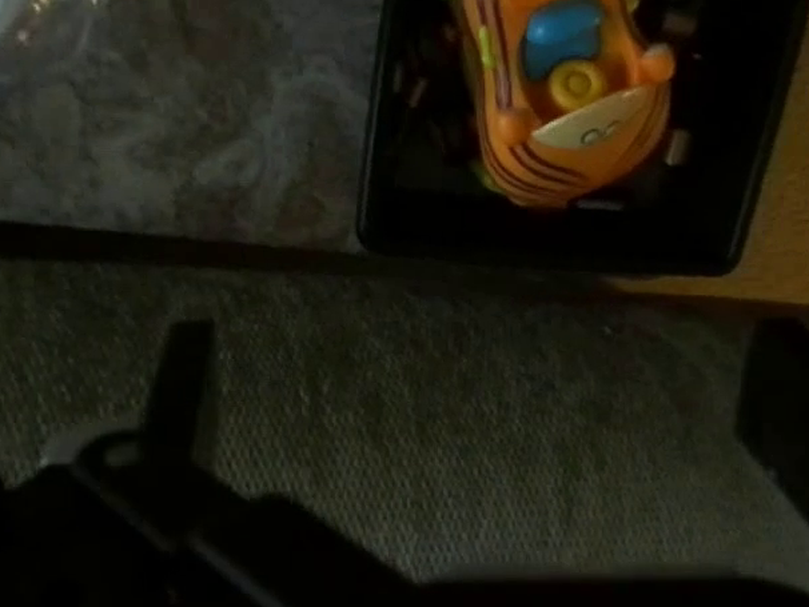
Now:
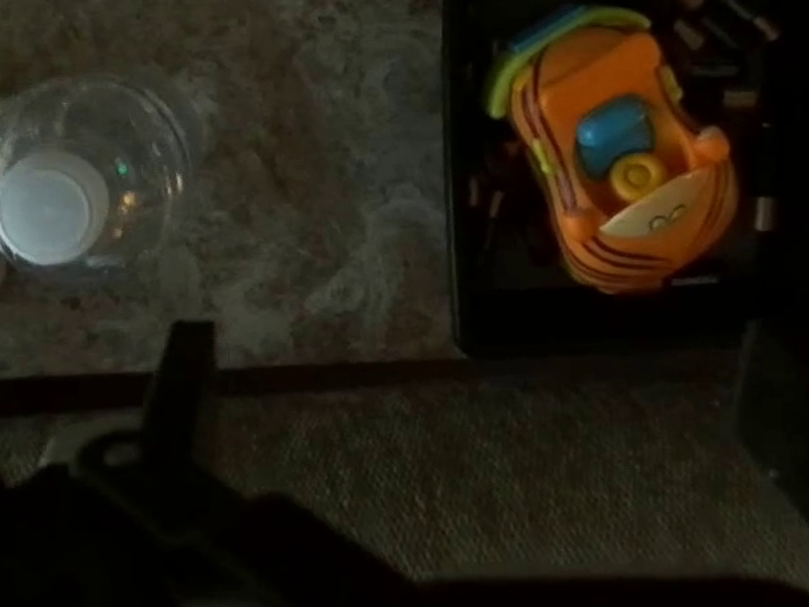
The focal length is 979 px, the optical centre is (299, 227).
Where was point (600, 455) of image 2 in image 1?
[491, 369]
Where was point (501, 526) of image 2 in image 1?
[387, 430]
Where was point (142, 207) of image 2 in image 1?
[57, 10]
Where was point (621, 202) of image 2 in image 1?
[557, 109]
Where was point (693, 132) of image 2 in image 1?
[641, 47]
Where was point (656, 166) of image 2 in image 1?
[597, 76]
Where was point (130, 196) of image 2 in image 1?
out of view
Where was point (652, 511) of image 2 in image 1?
[539, 431]
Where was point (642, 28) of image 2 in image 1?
out of view
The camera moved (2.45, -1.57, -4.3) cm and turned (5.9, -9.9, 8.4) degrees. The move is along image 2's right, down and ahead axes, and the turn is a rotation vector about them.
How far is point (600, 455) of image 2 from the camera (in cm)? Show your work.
Match in image 1: (491, 369)
Lens distortion: small
Without the rotation = (491, 369) rotated by (-5.9, 9.9, -8.4) degrees = (708, 439)
Parallax in x = 708 - 600 = 108 px
Pixels from centre = 708 - 299 = 409 px
Depth = (focal length · move right - pixels from centre · move ahead) / parallax = (979 · 2.45 - 409 · (-4.3)) / 108 = (2398.55 - (-1758.7)) / 108 = 4157.25 / 108 = 38.5 cm
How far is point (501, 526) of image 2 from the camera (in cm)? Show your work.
Match in image 1: (387, 430)
Lens distortion: small
Without the rotation = (387, 430) rotated by (-5.9, 9.9, -8.4) degrees = (605, 518)
Parallax in x = 605 - 501 = 104 px
Pixels from centre = 605 - 299 = 306 px
Depth = (focal length · move right - pixels from centre · move ahead) / parallax = (979 · 2.45 - 306 · (-4.3)) / 104 = (2398.55 - (-1315.8)) / 104 = 3714.35 / 104 = 35.7 cm
